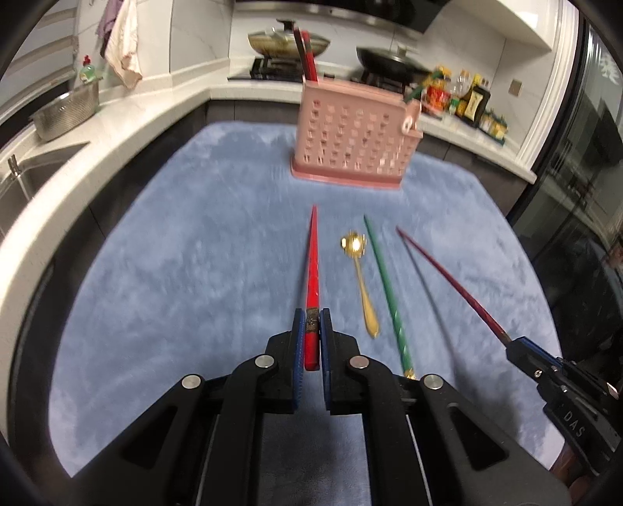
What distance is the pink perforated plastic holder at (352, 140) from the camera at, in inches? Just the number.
12
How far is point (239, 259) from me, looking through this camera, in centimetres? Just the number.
24
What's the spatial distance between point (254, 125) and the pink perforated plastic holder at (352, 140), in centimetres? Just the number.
27
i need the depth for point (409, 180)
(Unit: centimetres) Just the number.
40
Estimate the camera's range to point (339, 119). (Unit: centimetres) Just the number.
28
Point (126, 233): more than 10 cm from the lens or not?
yes
